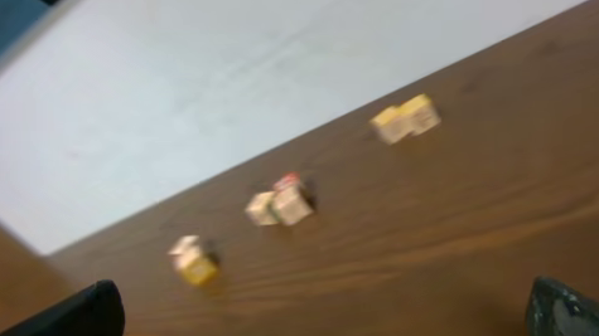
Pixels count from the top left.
Operator: I want to know how far the surface at (426, 229) is from the camera. Measure in mm. Roughly is fine.
Robot: It's roughly 342 mm from the lens.
Operator: I'm trying to figure out if the surface at (33, 238) or the surface at (389, 301) is closer to the camera. Which?
Robot: The surface at (389, 301), I think.
Operator: For this image, determine the depth of the surface at (191, 204). Measure in mm. Roughly is fine.
Robot: I'd say 708 mm.
